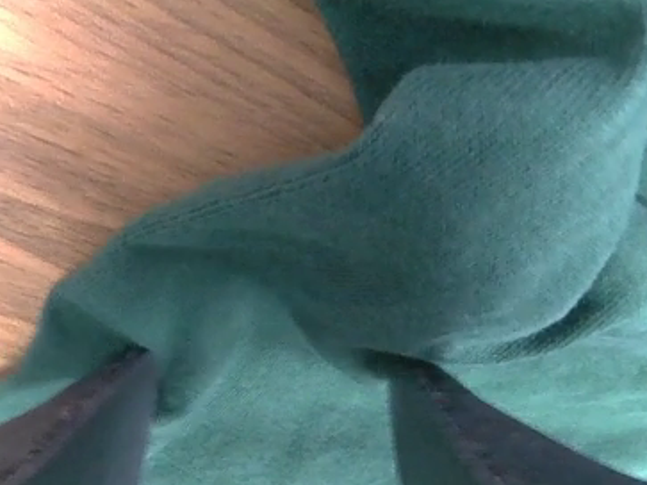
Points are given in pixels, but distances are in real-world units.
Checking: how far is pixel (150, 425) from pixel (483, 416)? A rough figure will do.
Somewhere around 5 cm.
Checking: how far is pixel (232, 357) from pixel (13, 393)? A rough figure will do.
Somewhere around 5 cm.
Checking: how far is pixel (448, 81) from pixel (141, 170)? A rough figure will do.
Somewhere around 5 cm.
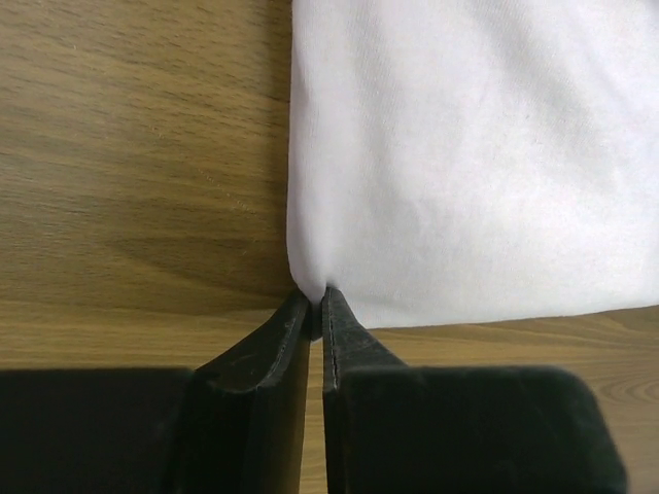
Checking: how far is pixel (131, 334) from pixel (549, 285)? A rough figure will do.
Somewhere around 16 cm.
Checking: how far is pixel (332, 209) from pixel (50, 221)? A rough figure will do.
Somewhere around 8 cm.
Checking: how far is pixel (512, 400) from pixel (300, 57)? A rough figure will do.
Somewhere around 10 cm.
